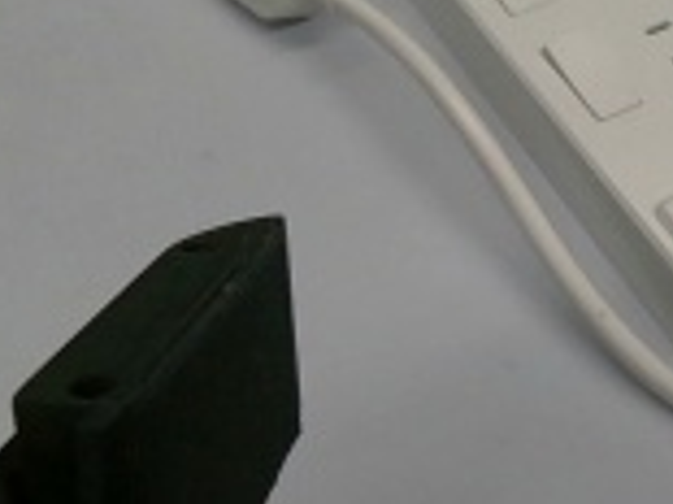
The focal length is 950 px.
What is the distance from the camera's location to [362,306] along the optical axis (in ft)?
0.794

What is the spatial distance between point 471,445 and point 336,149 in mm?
96

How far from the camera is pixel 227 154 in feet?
0.905

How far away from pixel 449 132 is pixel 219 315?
189 mm

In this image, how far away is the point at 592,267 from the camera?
23.8 centimetres

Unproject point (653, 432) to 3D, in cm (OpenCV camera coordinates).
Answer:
(7.4, 4.2, 21.0)

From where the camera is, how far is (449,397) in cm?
22.4

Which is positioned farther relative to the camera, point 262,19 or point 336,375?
point 262,19

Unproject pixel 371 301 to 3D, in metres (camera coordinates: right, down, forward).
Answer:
(0.010, 0.013, 0.242)

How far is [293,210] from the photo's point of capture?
0.262 metres

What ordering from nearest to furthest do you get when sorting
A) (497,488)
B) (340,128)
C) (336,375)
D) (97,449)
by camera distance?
(97,449) → (497,488) → (336,375) → (340,128)

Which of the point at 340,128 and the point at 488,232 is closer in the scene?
the point at 488,232

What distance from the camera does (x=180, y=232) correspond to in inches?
10.35

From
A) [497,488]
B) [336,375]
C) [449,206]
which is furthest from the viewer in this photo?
[449,206]

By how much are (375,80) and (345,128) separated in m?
0.020

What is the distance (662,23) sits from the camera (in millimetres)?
250

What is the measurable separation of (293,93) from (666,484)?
155 mm

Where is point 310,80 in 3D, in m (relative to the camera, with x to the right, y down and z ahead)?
(-0.006, -0.051, 0.288)

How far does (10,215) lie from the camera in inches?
10.76

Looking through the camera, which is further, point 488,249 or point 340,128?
point 340,128

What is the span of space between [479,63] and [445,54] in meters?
0.022

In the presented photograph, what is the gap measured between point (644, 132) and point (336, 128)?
90 mm

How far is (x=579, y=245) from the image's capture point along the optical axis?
9.56 inches
